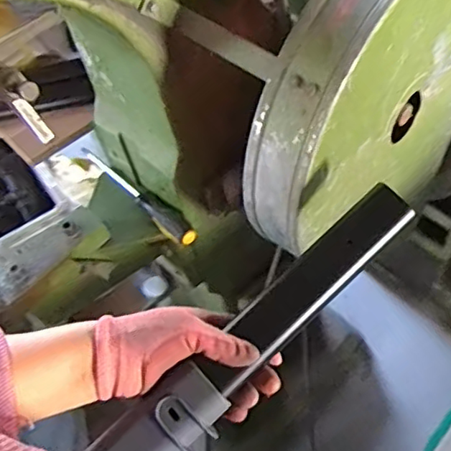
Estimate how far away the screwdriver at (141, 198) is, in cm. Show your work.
Edge pixels: (83, 147), (191, 244)
Real size parallel to the image plane ≈ 20.2 cm
Size in pixels = √((191 - 83)² + (244 - 147)²) = 145 px
Focal length ≈ 570 px
Distance = focal length × real size / size in pixels = 570 × 20.2 / 145 = 79.4 cm
